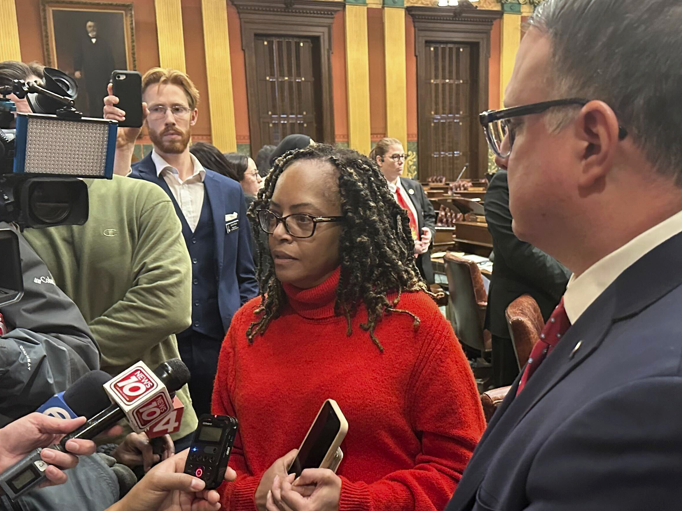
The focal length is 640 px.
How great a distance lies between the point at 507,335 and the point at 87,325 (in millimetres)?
2188

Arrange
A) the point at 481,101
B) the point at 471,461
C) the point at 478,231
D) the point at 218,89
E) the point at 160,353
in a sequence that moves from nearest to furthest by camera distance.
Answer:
the point at 471,461 → the point at 160,353 → the point at 478,231 → the point at 218,89 → the point at 481,101

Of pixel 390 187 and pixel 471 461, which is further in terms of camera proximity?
pixel 390 187

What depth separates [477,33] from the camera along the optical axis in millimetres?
12653

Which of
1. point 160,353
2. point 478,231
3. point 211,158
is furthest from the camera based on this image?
point 478,231

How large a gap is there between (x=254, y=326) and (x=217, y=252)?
1.15 metres

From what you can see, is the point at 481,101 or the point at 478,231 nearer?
the point at 478,231

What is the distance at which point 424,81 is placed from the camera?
40.6ft

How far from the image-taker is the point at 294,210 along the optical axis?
1.40 m

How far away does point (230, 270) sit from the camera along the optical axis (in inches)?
101

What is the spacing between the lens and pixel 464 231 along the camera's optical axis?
21.0ft

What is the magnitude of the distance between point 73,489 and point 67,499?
0.03 m

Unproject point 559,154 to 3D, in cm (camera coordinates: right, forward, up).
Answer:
(26, 78, 12)

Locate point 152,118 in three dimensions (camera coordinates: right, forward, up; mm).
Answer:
(-782, 2649, 568)

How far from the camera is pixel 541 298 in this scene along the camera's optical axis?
2986 millimetres

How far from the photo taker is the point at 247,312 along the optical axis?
1489mm

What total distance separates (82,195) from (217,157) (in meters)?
2.28

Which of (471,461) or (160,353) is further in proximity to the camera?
(160,353)

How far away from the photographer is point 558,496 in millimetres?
621

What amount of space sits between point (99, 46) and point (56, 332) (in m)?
9.71

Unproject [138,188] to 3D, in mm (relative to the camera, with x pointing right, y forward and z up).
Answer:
(-647, 2029, 212)

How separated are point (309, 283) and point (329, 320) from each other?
0.30ft

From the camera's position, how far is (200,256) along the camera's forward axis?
8.33ft
